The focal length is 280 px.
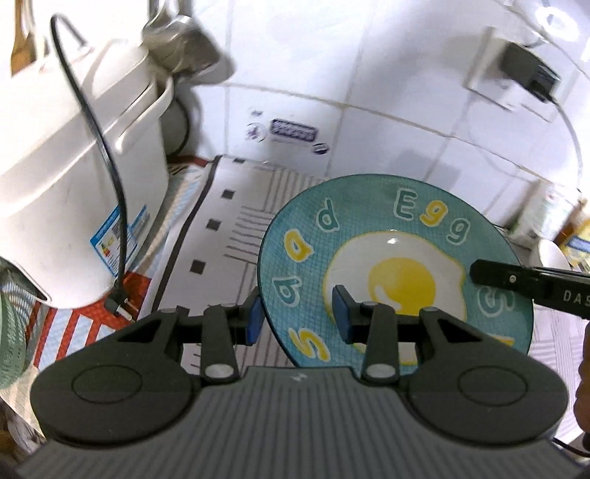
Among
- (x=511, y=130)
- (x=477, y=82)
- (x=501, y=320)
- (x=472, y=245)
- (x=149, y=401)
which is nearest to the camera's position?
(x=149, y=401)

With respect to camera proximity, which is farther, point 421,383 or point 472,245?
point 472,245

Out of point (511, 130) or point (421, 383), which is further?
point (511, 130)

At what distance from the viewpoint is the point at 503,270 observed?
0.533 ft

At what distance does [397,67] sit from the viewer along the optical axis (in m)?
0.240

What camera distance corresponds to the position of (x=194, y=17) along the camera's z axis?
208 millimetres

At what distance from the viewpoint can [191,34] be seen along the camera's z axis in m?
0.204

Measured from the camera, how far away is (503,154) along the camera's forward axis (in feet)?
0.952

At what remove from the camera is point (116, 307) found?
0.227 metres

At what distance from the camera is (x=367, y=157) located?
1.125ft

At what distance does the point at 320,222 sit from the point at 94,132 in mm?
173

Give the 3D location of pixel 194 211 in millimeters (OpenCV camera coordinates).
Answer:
(-134, -23, 335)

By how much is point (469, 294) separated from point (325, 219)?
0.131 m

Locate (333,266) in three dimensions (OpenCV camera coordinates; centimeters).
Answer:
(2.5, 2.6, 19.3)

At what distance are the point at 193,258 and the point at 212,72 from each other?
21.7 cm

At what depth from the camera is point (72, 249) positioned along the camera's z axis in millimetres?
145

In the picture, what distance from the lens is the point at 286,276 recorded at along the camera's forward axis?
166mm

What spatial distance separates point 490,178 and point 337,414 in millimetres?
410

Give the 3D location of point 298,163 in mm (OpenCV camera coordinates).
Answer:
(0, -89, 365)

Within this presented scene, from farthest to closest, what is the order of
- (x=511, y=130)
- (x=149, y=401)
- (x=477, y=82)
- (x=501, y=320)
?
(x=511, y=130) → (x=477, y=82) → (x=501, y=320) → (x=149, y=401)

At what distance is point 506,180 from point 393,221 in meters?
0.271

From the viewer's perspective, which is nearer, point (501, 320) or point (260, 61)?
point (501, 320)

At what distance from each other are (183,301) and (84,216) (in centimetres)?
14.9
